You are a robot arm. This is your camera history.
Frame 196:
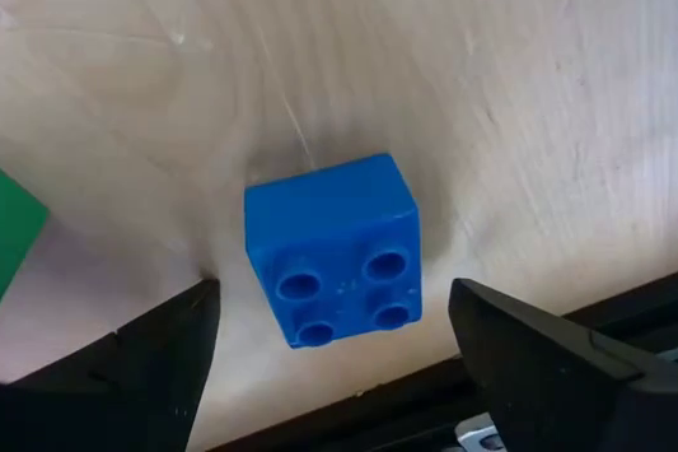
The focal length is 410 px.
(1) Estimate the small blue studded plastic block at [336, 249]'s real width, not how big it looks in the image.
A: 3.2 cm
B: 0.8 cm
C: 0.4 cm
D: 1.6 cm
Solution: A
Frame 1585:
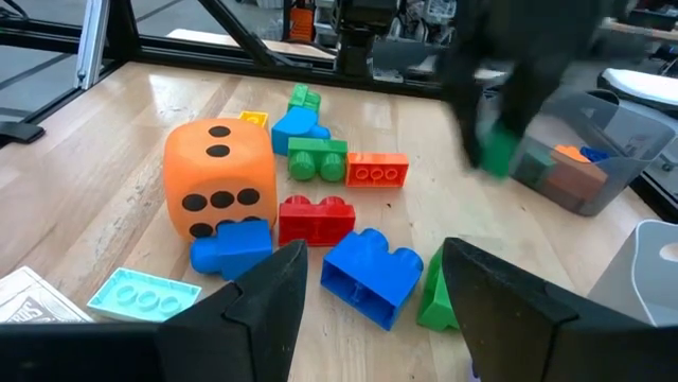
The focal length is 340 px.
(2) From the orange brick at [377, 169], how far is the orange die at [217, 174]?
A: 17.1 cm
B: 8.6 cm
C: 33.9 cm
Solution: A
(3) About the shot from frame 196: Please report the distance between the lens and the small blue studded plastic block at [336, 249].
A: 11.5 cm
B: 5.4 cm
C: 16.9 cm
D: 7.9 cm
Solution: D
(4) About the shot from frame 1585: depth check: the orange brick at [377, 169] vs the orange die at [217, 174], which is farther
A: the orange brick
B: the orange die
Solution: A
